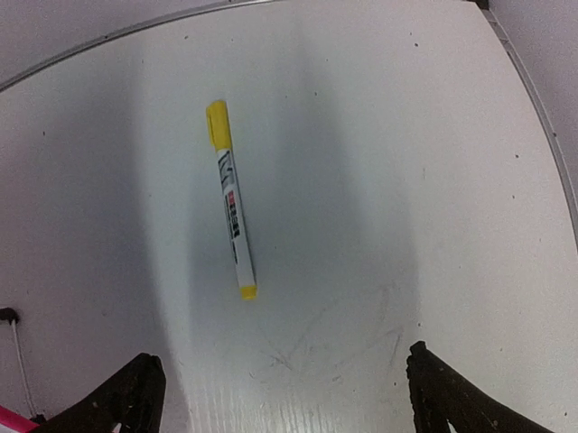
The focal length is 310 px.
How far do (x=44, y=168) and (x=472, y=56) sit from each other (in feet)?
1.336

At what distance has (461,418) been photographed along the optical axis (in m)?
0.065

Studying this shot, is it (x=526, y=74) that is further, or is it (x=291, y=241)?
(x=526, y=74)

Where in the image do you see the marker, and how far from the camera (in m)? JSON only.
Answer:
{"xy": [231, 203], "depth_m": 0.203}

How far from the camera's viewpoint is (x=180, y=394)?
0.581 ft

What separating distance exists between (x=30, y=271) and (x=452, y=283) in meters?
0.331

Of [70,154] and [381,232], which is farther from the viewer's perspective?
[70,154]

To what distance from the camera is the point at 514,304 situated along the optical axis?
173 millimetres

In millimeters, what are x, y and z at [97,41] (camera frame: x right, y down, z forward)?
(-210, -200, 271)

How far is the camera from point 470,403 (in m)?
0.064

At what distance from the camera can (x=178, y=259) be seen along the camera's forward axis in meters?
0.199

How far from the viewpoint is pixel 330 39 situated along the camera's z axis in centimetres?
23.3

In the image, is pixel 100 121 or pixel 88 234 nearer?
pixel 88 234

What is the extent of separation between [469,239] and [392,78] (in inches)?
5.37

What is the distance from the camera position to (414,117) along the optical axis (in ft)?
0.690

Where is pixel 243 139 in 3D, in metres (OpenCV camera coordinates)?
(-0.028, -0.056, 0.216)

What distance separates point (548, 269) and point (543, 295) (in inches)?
0.82

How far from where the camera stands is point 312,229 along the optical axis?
0.197 metres
